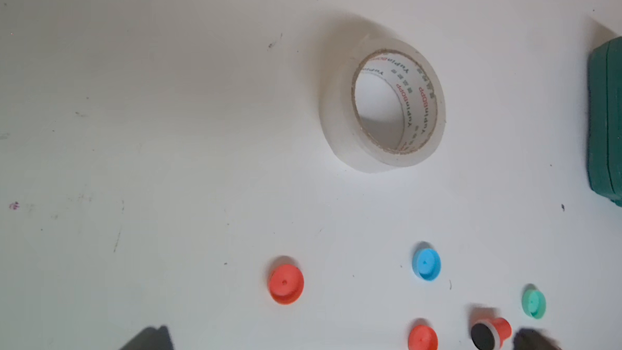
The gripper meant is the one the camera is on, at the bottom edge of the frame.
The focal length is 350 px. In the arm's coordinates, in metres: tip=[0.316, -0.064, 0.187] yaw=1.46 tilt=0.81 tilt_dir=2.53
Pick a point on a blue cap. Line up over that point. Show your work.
Blue cap: at (426, 262)
Where the gripper would land: (230, 276)
Error right in the picture ~ 0.169 m
Error up in the picture ~ 0.003 m
Picture right, in the arm's axes = (cos(yaw), sin(yaw)) = (cos(1.46), sin(1.46)) = (0.111, 0.994)
Picture up, in the arm's axes = (-sin(yaw), cos(yaw)) = (-0.994, 0.111)
Move = error right * picture right + error up * picture up = 0.169 * (0.111, 0.994) + 0.003 * (-0.994, 0.111) = (0.016, 0.168) m
New position = tip + move = (0.316, -0.064) + (0.016, 0.168) = (0.332, 0.104) m
Distance to move = sqrt(0.016**2 + 0.168**2) = 0.169 m
Lined up before moving (within 0.02 m)? 0.169 >= 0.02, so no
